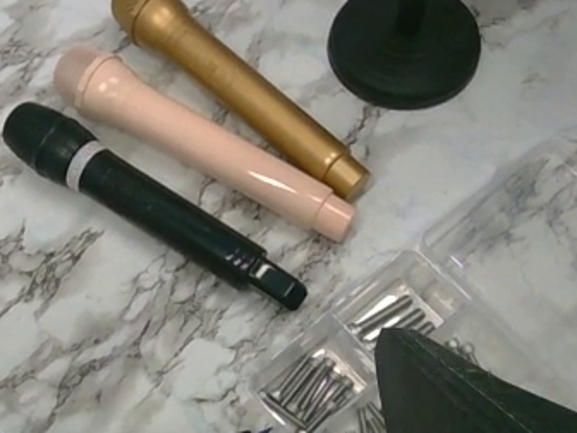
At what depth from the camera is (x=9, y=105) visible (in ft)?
1.640

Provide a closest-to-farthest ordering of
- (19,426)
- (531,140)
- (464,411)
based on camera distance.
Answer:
(464,411) < (19,426) < (531,140)

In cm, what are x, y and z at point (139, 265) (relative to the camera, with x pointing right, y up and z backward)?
(-10.0, -3.3, -44.4)

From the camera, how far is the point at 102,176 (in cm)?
43.3

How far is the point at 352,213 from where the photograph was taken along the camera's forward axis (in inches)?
17.25

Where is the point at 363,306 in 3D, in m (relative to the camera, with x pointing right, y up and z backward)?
(0.046, -0.057, -0.429)

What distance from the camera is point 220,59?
0.478 m

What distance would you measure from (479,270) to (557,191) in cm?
8.1

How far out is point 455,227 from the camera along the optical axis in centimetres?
46.0

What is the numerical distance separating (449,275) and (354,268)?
0.197 ft

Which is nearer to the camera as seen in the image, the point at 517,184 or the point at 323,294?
the point at 323,294

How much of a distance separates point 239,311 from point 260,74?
16.8 cm

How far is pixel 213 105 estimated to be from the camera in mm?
499

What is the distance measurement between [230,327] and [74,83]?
0.659 feet

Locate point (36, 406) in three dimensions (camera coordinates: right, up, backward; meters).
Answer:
(-0.158, -0.119, -0.401)

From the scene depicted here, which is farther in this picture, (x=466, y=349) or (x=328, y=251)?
(x=328, y=251)

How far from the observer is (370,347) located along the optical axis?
16.33 inches

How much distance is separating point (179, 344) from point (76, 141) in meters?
0.152

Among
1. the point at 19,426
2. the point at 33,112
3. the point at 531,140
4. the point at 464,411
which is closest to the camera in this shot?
the point at 464,411

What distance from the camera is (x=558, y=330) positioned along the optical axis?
1.413 ft

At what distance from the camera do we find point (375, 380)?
0.410 metres

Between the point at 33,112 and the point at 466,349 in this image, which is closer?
the point at 466,349

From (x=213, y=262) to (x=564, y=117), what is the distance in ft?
0.885
